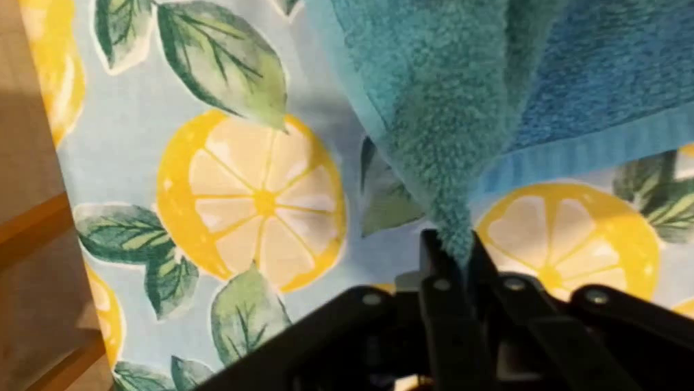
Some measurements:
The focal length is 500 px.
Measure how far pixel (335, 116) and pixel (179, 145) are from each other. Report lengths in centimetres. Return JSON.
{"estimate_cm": 6.1}
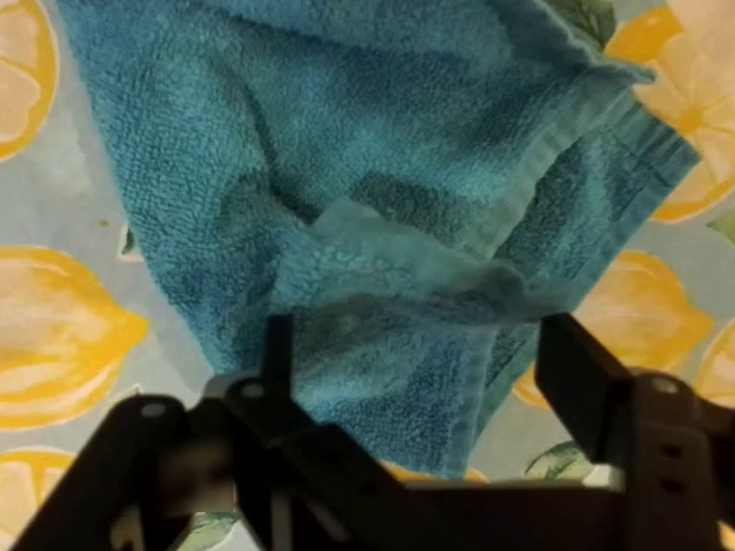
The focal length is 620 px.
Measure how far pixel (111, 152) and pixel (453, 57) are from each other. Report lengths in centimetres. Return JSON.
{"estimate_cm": 11.5}
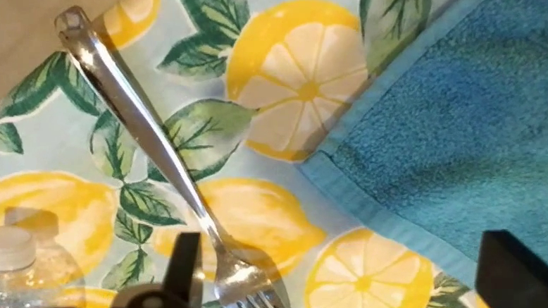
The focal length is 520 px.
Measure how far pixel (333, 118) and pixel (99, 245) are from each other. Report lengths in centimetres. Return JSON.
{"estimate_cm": 14.1}
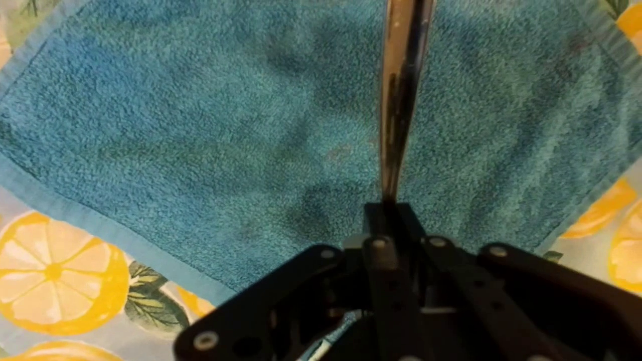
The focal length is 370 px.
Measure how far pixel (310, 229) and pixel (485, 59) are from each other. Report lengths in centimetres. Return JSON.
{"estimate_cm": 14.2}
